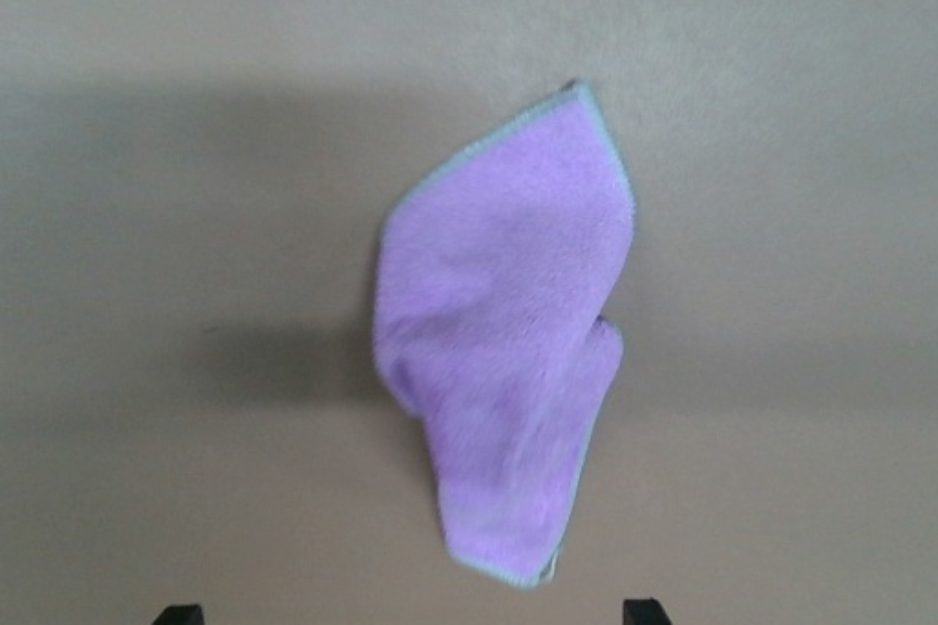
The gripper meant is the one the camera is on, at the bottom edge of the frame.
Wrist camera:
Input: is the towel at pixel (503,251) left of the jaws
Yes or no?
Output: No
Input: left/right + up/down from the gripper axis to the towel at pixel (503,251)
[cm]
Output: The gripper should go 2.7 centimeters right and 8.6 centimeters up.
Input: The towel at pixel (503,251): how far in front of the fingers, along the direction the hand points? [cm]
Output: 13.0 centimeters along the approach axis.
